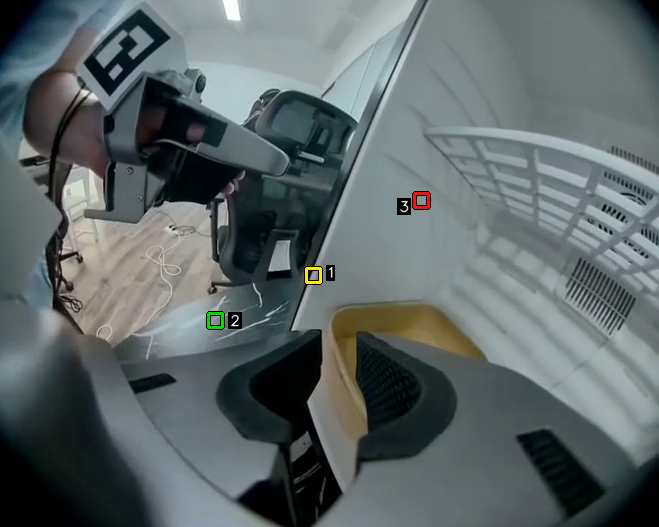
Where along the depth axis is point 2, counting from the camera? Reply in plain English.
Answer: I'd say 9.8 inches.
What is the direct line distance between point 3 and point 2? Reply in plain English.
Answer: Around 12.9 inches, point to point.
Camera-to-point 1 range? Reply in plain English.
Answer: Its depth is about 5.4 inches.
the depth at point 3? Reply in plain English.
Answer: I'd say 5.1 inches.
